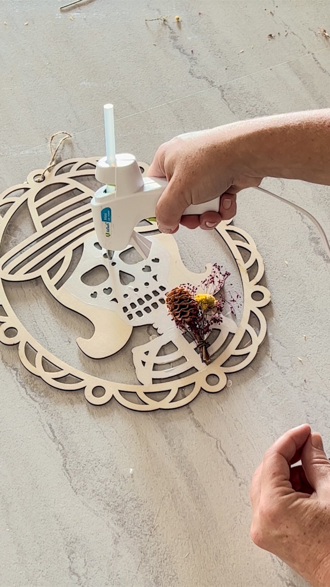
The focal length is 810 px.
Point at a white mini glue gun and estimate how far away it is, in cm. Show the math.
Pixel: (127, 198)
Edge pixels: (104, 106), (143, 258)
Apparent span = sqrt((143 - 104)**2 + (258 - 106)**2) = 157 px
Actual span ~ 17.2 cm
Distance = focal length * actual span / apparent span = 810 * 17.2 / 157 = 88.7 cm
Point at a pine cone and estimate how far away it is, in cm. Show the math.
Pixel: (182, 305)
Edge pixels: (172, 289), (191, 322)
Apparent span = sqrt((191 - 172)**2 + (322 - 289)**2) = 38 px
Actual span ~ 4.5 cm
Distance = focal length * actual span / apparent span = 810 * 4.5 / 38 = 95.9 cm
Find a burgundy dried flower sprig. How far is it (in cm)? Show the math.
Pixel: (200, 308)
Edge pixels: (190, 335), (218, 264)
Apparent span = sqrt((218 - 190)**2 + (335 - 264)**2) = 76 px
Actual span ~ 9.2 cm
Distance = focal length * actual span / apparent span = 810 * 9.2 / 76 = 98.1 cm
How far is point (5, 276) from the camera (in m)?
1.039
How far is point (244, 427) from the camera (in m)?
0.959
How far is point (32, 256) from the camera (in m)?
1.062
